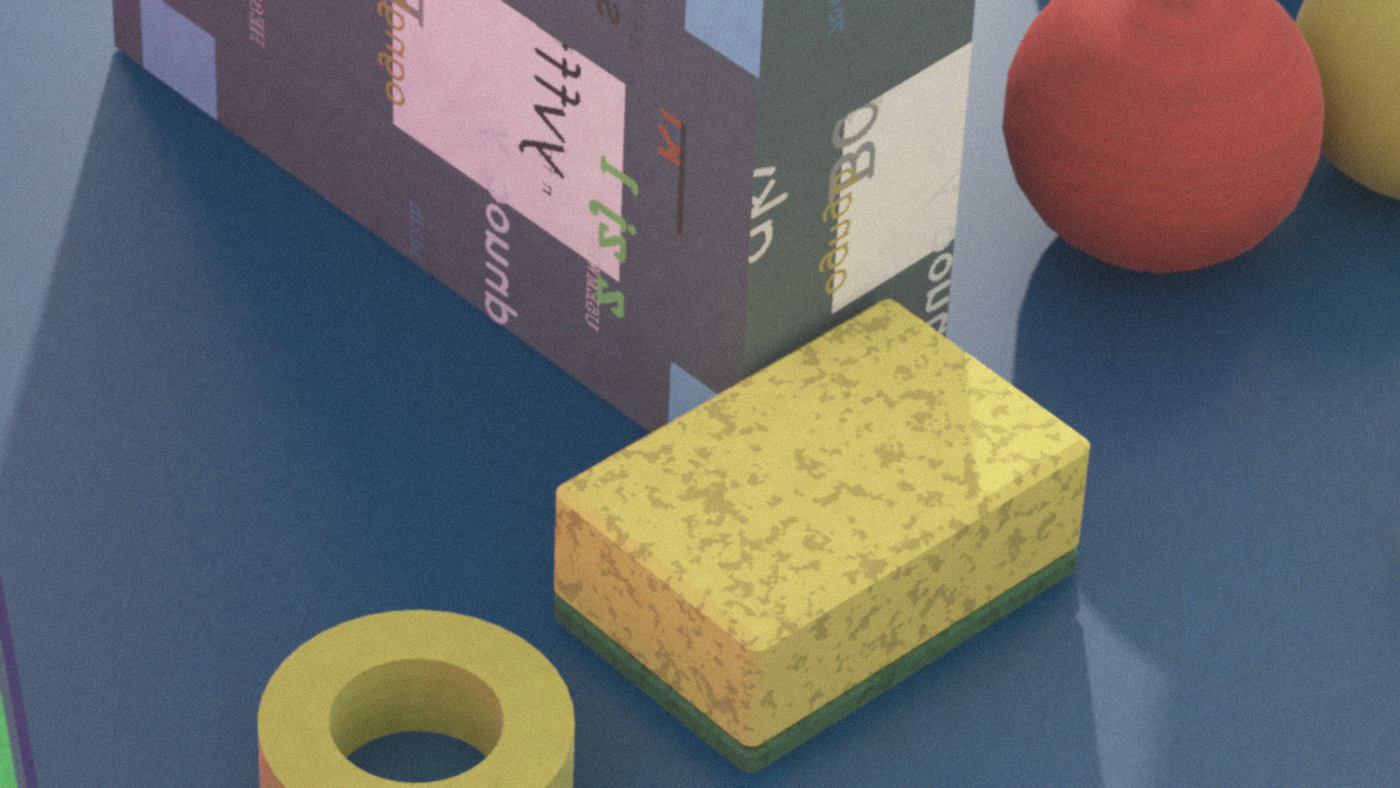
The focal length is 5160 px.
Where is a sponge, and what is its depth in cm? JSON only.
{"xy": [818, 533], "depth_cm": 95.9}
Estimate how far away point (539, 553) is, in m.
1.003
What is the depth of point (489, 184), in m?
1.031
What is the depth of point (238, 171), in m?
1.087
